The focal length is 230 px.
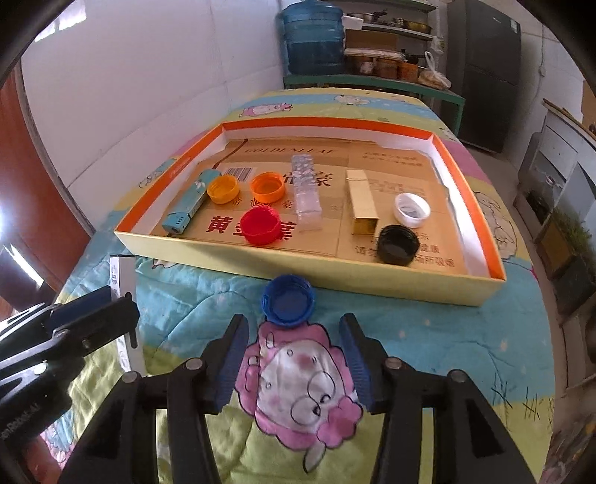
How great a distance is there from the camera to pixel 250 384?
0.11 metres

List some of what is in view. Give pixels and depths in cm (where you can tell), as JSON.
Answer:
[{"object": "clear case", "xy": [307, 196]}, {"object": "blue bottle cap", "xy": [288, 300], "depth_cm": 13.5}, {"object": "black cap", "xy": [398, 245], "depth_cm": 14.9}, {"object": "white cap", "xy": [412, 209], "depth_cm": 16.7}, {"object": "cartoon-print blanket", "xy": [428, 335], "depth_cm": 11.6}, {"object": "red cap", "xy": [260, 225], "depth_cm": 17.3}]

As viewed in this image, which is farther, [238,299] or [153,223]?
[153,223]

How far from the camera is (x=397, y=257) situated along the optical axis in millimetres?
139

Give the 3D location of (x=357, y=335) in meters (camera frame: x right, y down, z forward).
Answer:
(0.027, 0.033, 0.095)

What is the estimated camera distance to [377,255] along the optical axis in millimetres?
154

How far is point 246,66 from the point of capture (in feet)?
1.56

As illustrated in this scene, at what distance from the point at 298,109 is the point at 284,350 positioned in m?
0.45

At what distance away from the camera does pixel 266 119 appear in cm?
26.8

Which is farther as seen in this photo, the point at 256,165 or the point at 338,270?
the point at 256,165

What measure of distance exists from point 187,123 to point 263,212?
0.34 m

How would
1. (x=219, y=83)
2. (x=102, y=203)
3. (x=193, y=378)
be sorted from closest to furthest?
(x=193, y=378), (x=102, y=203), (x=219, y=83)

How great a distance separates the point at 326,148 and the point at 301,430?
27.8 centimetres

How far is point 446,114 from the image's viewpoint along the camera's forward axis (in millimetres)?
1451

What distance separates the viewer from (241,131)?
0.940ft

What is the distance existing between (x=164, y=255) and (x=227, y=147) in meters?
0.20

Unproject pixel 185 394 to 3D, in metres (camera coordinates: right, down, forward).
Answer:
(-0.036, 0.044, 0.059)

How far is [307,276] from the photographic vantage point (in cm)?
13.5
